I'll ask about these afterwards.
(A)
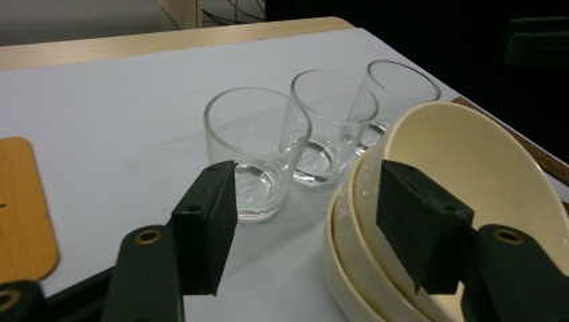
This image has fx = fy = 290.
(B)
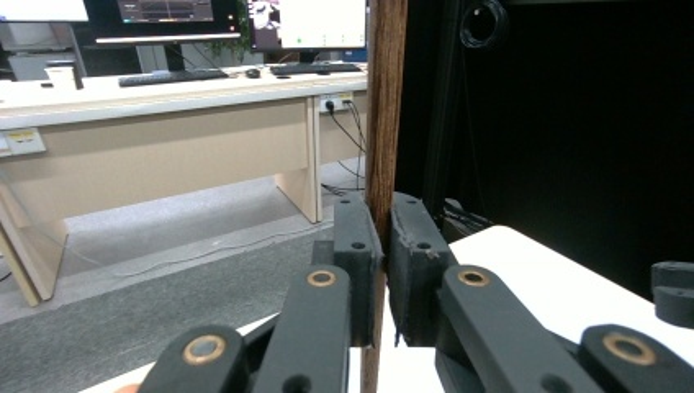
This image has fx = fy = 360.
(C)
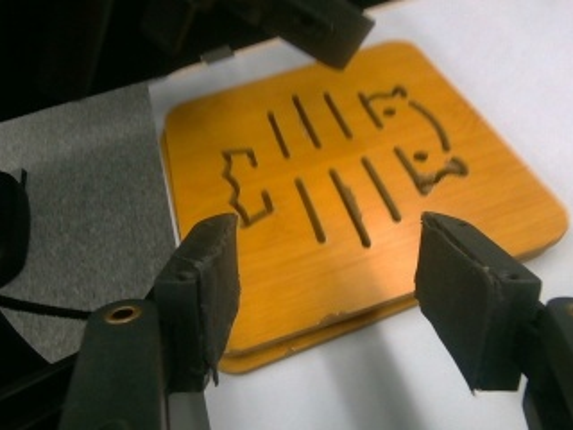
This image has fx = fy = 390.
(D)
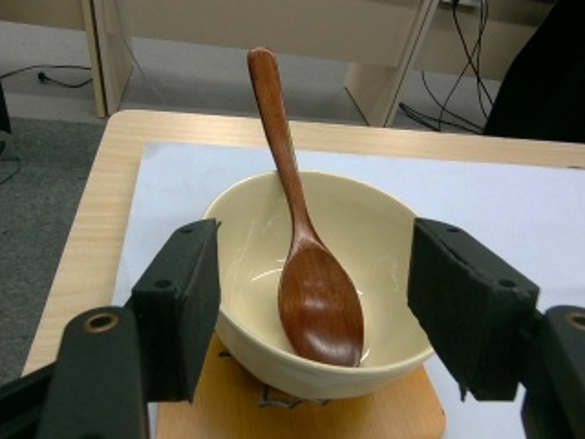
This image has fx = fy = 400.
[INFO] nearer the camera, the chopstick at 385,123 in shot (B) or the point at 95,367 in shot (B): The chopstick at 385,123 in shot (B).
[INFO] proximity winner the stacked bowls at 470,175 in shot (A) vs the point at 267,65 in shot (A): The stacked bowls at 470,175 in shot (A).
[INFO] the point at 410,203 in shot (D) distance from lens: 34.0 cm.
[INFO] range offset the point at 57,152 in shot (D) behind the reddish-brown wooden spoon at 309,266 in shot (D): 115.1 cm.
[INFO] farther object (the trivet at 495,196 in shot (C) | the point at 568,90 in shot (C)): The point at 568,90 in shot (C).
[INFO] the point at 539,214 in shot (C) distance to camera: 14.0 cm.
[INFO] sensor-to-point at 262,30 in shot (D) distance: 146.6 cm.
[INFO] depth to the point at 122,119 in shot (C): 128.8 cm.
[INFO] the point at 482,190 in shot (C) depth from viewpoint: 15.1 cm.
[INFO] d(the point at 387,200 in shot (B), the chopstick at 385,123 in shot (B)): 2.1 cm.
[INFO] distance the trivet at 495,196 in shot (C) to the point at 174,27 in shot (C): 13.6 cm.
